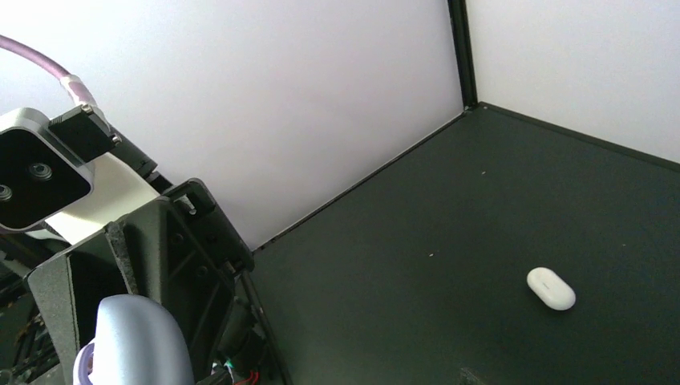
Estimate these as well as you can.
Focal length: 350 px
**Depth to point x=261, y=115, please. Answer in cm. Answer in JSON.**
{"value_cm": 72.7}

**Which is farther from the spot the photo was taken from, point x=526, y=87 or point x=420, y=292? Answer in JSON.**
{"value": "point x=526, y=87"}

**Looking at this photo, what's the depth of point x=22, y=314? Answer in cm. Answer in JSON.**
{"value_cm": 95.1}

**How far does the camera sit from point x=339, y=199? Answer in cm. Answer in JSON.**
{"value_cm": 83.8}

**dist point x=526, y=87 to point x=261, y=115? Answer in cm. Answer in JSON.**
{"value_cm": 59.1}

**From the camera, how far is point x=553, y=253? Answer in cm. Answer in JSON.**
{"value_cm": 53.5}

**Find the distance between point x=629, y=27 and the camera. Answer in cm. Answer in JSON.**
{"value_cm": 53.8}

